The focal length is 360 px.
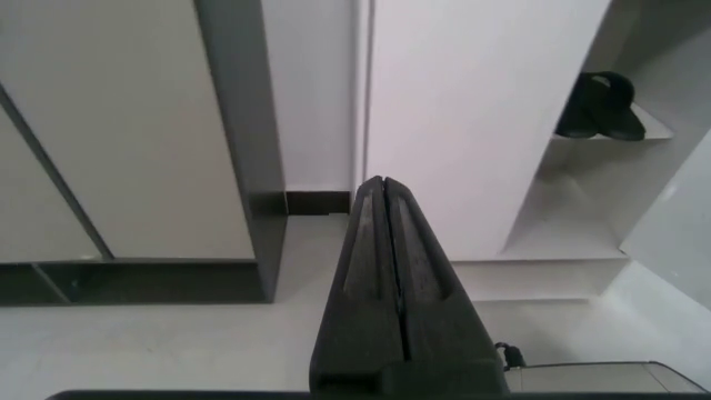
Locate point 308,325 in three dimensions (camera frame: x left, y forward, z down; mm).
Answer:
(77, 612, 203)

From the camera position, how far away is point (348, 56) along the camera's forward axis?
1.945 ft

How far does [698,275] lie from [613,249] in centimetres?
10.1

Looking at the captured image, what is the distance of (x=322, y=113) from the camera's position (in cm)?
65.7

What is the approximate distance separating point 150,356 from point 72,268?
0.20 m

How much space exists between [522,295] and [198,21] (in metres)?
0.62

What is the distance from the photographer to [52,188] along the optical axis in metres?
0.45

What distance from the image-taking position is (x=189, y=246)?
527 millimetres

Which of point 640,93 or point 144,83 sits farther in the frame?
point 640,93

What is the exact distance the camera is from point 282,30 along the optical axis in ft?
1.85

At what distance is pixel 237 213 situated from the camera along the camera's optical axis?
490 millimetres

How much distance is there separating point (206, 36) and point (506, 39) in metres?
0.29

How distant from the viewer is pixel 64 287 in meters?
0.59

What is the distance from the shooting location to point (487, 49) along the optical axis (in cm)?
35.2

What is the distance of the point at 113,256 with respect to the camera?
21.20 inches

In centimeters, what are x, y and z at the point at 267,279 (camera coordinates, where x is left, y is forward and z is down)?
(14.1, 59.0, 12.1)

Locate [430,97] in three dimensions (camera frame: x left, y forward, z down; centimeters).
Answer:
(-8.1, 38.3, -11.3)

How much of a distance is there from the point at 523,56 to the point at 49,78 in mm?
477

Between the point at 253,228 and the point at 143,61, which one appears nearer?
the point at 143,61

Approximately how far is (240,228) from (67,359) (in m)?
0.36

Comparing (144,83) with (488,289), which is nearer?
(144,83)
